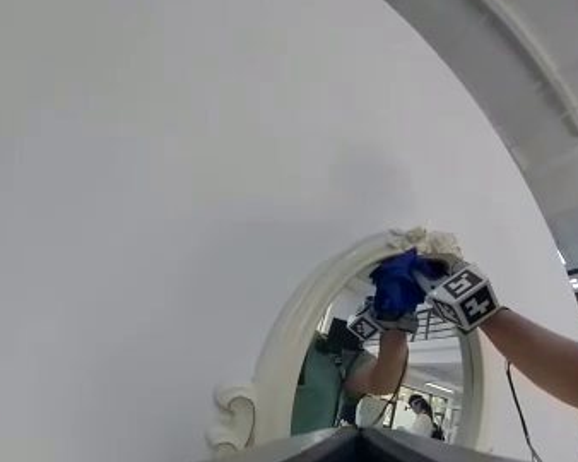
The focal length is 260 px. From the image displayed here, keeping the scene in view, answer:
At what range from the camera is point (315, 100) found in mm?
622

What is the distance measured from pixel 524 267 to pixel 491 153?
62.7 cm

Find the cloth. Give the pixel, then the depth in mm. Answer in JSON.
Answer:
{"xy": [399, 284], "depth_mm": 446}

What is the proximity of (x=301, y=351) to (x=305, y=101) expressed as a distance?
54.0 centimetres

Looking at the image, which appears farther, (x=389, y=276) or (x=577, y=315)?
(x=577, y=315)

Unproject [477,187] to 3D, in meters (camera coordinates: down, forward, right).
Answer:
(-0.199, 0.808, 0.672)

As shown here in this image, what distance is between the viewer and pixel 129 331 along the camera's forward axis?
30.4 centimetres

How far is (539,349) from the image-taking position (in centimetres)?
27.0

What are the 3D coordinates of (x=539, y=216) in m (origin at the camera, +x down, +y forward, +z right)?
(-0.187, 1.114, 1.442)

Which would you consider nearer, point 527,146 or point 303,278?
point 303,278

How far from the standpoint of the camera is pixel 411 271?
45.7 centimetres

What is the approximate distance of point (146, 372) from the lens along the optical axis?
286 millimetres

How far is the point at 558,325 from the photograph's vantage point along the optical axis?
751 millimetres

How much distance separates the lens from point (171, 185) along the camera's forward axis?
1.350 ft

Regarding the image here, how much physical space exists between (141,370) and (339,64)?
878 millimetres

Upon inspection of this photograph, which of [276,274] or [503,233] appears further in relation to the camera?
[503,233]

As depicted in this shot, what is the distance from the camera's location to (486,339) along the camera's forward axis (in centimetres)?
47.5

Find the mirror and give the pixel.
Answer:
(322, 368)

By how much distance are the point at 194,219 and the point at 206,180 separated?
0.073m
